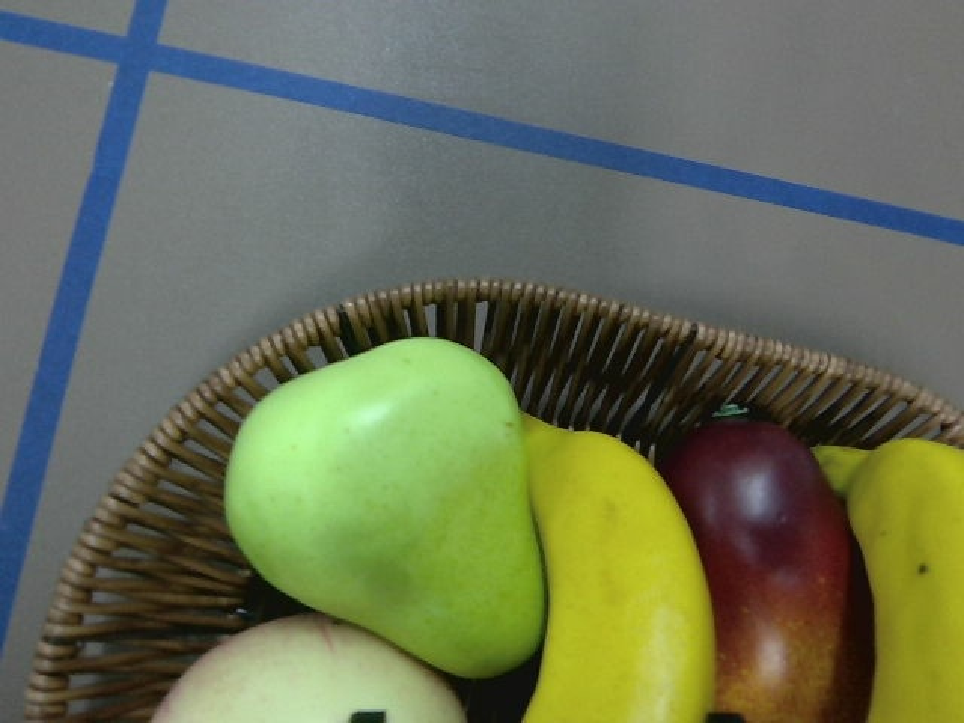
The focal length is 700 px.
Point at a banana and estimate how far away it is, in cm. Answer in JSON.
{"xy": [630, 640], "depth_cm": 13.4}
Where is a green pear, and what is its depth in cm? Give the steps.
Position in the image: (377, 500)
Edge pixels: (235, 537), (526, 497)
Span in the image = √((526 - 235)² + (537 - 497)²) = 294 px
True span ≈ 6.8 cm
Distance = focal length · true span / span in the image = 700 · 6.8 / 294 = 16.2 cm
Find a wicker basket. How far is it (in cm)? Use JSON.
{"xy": [155, 586], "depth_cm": 18.9}
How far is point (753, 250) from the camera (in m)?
0.257
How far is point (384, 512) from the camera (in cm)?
15.5
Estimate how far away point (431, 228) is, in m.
0.239
